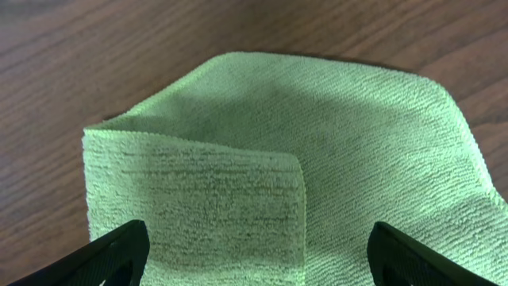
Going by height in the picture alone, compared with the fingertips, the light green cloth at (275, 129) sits higher.
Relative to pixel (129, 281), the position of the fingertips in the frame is higher.
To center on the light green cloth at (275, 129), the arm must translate right.
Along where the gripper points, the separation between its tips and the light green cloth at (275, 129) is 0.06 metres.
